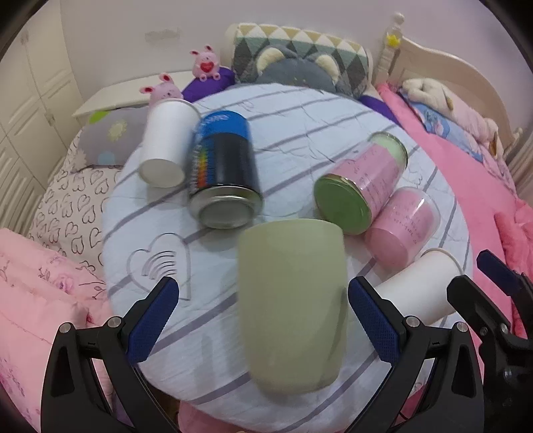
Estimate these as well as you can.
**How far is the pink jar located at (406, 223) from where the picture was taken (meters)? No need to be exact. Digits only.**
0.15

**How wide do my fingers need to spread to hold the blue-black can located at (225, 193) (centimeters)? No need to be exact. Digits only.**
6

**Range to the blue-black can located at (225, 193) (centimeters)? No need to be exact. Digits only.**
15

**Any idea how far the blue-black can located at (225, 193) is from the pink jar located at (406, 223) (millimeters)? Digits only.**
159

